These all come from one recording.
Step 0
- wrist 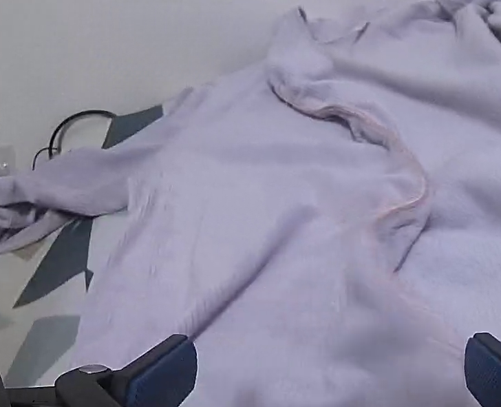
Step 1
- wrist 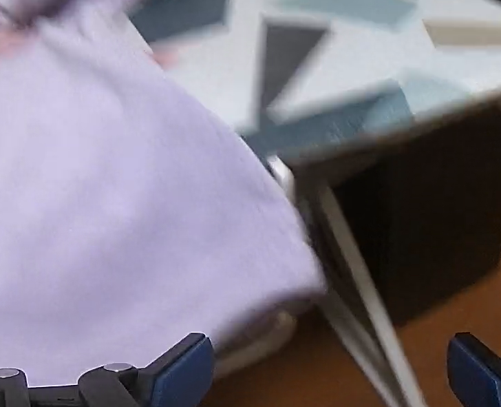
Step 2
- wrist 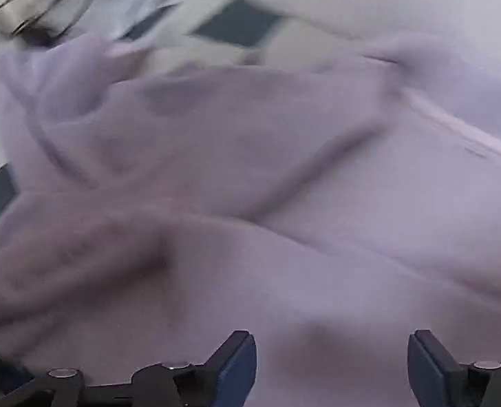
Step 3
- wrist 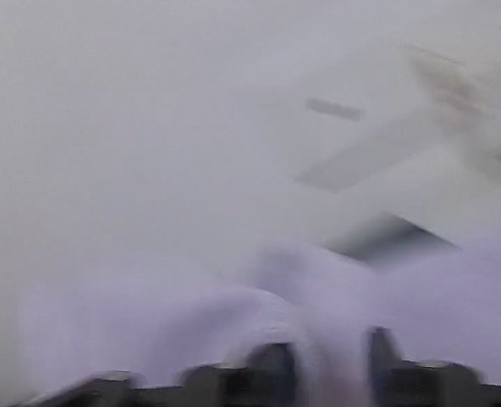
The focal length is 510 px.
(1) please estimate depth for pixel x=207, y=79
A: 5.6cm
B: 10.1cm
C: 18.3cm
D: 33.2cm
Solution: D
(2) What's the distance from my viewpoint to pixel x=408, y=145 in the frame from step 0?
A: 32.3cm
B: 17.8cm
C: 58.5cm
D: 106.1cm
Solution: A
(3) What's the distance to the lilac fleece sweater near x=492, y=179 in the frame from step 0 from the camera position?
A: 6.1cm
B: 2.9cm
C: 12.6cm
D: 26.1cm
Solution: D
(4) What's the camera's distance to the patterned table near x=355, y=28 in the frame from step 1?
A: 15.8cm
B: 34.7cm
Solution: B
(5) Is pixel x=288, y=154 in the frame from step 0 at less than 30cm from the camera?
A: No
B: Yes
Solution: A
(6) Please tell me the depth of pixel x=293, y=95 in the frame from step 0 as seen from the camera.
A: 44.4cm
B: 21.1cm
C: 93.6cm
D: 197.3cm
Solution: A
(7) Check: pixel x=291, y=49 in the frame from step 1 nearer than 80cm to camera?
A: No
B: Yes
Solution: B
